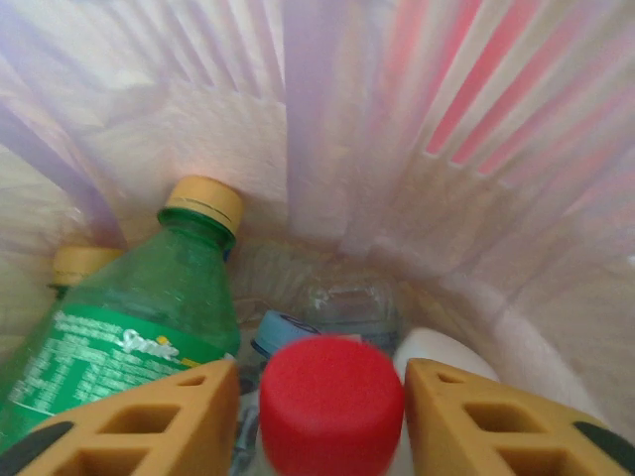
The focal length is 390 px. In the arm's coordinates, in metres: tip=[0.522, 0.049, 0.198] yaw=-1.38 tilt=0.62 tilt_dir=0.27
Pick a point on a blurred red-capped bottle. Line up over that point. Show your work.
Blurred red-capped bottle: at (329, 402)
Where the gripper would land: (320, 379)
Gap right in the image ≈ 0.003 m
Gap up in the image ≈ -0.001 m
Image right, in the arm's axes = (cos(yaw), sin(yaw)) = (cos(-1.38), sin(-1.38)) = (0.190, -0.982)
Image up, in the arm's axes = (-sin(yaw), cos(yaw)) = (0.982, 0.190)
Move = gap right × image right + gap up × image up = 0.003 × (0.190, -0.982) + (-0.001) × (0.982, 0.190) = (0.000, -0.003) m
New position = tip + move = (0.522, 0.049) + (0.000, -0.003) = (0.522, 0.046) m
Distance to move = √(0.000² + (-0.003)²) = 0.003 m
Lined up before moving (within 0.02 m)? 0.003 < 0.02, so yes
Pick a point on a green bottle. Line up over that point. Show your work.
Green bottle: at (130, 317)
Where the gripper would land: (320, 379)
Gap right in the image ≈ -0.055 m
Gap up in the image ≈ 0.015 m
Image right, in the arm's axes = (cos(yaw), sin(yaw)) = (cos(-1.38), sin(-1.38)) = (0.190, -0.982)
Image up, in the arm's axes = (-sin(yaw), cos(yaw)) = (0.982, 0.190)
Move = gap right × image right + gap up × image up = -0.055 × (0.190, -0.982) + 0.015 × (0.982, 0.190) = (0.004, 0.057) m
New position = tip + move = (0.522, 0.049) + (0.004, 0.057) = (0.526, 0.106) m
Distance to move = √(0.004² + 0.057²) = 0.057 m
Lined up before moving (within 0.02 m)? 0.057 ≥ 0.02, so no
